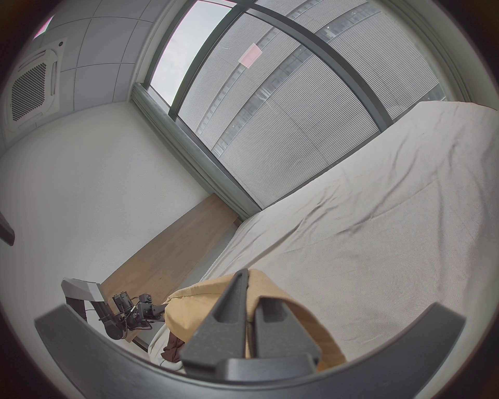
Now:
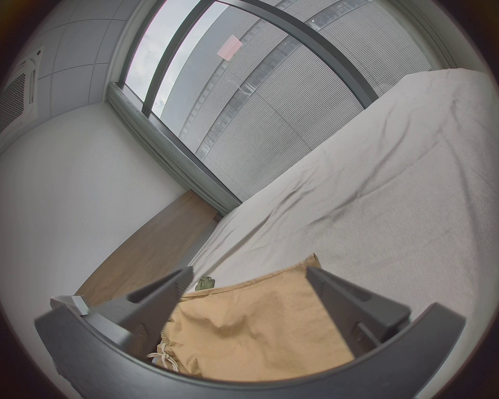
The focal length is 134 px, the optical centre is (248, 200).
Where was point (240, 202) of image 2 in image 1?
[259, 207]
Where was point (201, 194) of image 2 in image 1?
[224, 198]
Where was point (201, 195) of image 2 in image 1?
[224, 200]
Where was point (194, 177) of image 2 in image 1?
[219, 182]
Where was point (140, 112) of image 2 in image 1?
[167, 116]
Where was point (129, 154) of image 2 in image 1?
[155, 155]
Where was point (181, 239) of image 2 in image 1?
[205, 240]
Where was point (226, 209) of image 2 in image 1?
[246, 214]
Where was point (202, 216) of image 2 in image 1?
[224, 219]
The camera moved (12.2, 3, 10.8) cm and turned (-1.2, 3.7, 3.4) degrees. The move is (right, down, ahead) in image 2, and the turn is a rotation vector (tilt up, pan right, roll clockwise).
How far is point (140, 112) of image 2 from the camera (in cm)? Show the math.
In image 1: (167, 116)
Lens distortion: too large to triangulate
Depth ≈ 106.2 cm
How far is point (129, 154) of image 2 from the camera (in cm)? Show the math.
In image 1: (155, 155)
Lens distortion: too large to triangulate
Depth ≈ 111.9 cm
